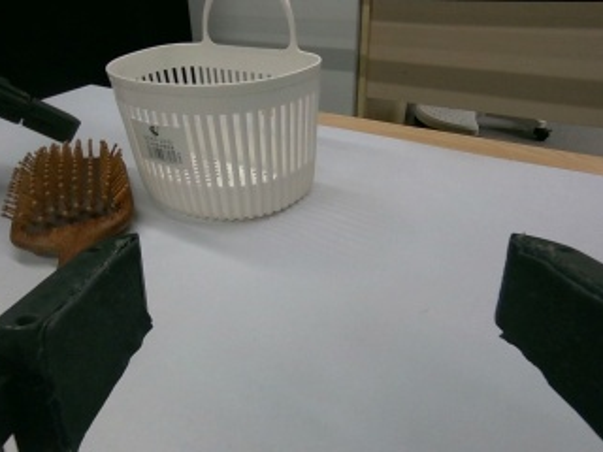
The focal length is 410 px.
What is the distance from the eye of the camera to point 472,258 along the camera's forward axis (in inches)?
10.34

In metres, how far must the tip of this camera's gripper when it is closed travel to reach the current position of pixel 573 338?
0.060

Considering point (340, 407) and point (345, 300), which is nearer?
point (340, 407)

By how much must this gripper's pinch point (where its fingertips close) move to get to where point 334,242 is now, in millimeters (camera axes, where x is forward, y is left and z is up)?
(167, -18, -4)

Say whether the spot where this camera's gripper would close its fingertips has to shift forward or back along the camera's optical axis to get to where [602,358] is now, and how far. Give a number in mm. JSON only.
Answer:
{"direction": "back", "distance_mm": 42}

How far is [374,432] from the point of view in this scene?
6.66 inches

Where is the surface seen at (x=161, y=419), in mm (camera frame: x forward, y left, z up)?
(173, 61, -83)

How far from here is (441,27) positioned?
50.77 inches

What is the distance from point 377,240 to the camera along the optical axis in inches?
11.04

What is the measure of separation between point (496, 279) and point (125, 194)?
25.7 cm

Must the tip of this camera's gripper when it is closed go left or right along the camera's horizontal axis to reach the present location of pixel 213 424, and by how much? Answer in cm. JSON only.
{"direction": "left", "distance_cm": 4.1}

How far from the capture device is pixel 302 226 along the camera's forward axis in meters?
0.296

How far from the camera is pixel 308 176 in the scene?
0.317m

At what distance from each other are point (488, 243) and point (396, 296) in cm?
8.6

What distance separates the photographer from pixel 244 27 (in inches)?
62.63

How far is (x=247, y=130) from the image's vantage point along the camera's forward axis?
262 millimetres

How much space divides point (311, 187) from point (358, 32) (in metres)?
1.241

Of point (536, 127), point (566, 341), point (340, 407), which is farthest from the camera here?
point (536, 127)

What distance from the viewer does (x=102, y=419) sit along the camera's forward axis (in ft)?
0.567

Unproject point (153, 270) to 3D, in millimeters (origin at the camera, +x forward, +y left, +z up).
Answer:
(256, 94, -28)

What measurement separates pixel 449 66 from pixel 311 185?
120.4 cm

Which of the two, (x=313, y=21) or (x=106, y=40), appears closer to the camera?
(x=106, y=40)

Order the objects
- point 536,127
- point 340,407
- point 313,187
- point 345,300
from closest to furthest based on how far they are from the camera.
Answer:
point 340,407, point 345,300, point 313,187, point 536,127

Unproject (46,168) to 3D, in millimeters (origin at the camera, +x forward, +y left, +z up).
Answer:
(309, 199, 45)

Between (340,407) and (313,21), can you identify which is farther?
(313,21)

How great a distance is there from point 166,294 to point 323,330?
0.094 meters

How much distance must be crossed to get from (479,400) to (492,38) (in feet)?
4.366
